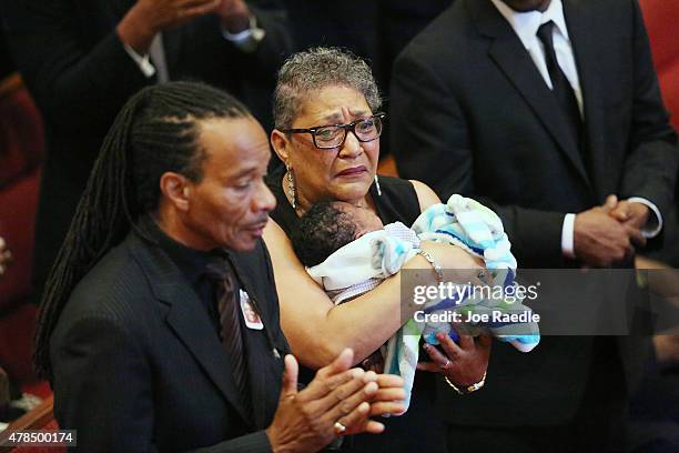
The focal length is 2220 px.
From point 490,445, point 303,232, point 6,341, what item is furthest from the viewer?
point 6,341

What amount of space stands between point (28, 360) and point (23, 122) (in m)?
1.61

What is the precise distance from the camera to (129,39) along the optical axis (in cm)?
618

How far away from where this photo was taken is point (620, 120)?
6207 millimetres

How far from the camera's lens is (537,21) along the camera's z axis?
19.2 ft

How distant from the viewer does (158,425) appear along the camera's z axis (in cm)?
382

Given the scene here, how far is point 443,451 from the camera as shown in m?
4.84

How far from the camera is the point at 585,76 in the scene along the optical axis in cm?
590

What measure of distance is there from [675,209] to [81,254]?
371cm

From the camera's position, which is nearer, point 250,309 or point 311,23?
point 250,309

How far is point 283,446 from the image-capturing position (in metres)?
3.83

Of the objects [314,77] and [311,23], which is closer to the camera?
[314,77]

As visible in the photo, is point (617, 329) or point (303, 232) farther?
point (617, 329)

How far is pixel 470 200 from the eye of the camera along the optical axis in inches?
189

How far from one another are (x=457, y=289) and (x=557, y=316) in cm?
106

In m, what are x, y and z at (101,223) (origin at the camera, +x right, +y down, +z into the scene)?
(-0.43, 0.00, 3.96)

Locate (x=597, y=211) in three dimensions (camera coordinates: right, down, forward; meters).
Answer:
(0.70, -0.04, 6.02)

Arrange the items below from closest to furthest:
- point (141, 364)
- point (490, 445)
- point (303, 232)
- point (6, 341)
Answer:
1. point (141, 364)
2. point (303, 232)
3. point (490, 445)
4. point (6, 341)

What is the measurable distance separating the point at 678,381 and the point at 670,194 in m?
0.59

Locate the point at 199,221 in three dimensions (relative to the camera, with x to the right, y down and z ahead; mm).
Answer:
(-241, -9, 3805)

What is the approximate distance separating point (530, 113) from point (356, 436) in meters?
1.53

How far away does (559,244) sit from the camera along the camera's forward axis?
5.94m

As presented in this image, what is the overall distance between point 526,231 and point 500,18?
58 centimetres
